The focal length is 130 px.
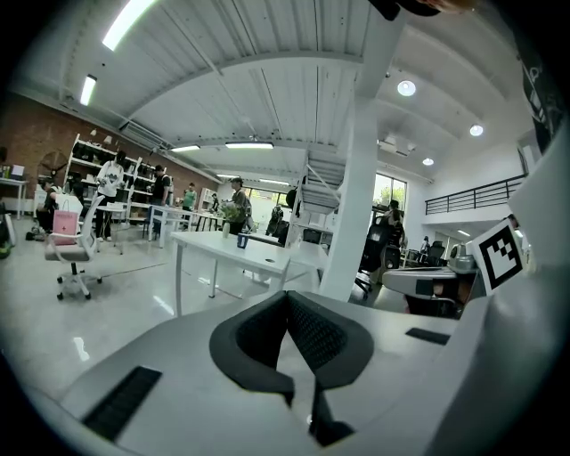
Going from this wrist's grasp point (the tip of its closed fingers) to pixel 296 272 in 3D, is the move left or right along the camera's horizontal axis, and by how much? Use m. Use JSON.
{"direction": "right", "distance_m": 0.127}

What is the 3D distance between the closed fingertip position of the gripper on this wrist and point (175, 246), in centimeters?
116.3

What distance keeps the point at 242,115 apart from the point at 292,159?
2.522 meters

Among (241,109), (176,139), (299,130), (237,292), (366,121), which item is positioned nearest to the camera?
(366,121)

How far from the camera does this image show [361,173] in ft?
3.969

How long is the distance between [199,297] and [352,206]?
2.066 metres

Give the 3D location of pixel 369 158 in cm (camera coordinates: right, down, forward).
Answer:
(87.4, -72.0, 119.8)

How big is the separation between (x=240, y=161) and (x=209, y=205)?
2.236 meters

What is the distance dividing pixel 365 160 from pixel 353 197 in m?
0.440

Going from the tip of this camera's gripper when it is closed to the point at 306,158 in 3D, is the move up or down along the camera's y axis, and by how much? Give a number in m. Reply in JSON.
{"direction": "up", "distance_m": 0.917}

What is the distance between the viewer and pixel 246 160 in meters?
4.982

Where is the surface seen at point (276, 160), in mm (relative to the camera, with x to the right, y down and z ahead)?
(-345, -2474, 4696)

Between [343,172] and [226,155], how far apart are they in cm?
467.2

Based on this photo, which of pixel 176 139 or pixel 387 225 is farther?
pixel 176 139

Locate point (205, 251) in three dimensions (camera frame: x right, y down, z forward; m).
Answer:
(-0.539, 0.163, 0.819)

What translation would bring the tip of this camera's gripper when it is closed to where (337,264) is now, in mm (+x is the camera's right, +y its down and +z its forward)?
(492, 300, 1114)

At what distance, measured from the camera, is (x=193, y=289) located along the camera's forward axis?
152.8 cm

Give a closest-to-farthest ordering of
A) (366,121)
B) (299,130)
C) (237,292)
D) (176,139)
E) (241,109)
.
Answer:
(366,121)
(237,292)
(241,109)
(299,130)
(176,139)

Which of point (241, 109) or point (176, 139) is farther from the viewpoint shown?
point (176, 139)

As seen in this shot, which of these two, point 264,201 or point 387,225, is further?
point 264,201

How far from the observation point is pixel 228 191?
18.791ft

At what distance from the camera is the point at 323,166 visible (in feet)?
6.508

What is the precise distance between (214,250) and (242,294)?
1337 mm

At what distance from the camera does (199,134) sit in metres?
3.306

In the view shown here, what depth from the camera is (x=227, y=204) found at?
3.838 feet

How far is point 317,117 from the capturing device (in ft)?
7.211

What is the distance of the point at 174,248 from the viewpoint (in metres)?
0.892
